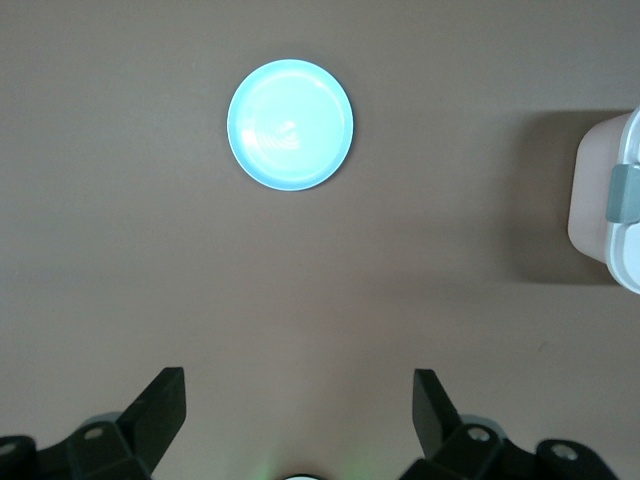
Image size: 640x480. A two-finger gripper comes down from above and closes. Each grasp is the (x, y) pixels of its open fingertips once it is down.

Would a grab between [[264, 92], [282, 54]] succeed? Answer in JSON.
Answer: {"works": false, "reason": "finger_hits_object"}

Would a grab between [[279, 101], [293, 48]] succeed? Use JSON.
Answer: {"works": true}

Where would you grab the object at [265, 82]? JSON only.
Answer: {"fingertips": [[299, 99], [316, 59]]}

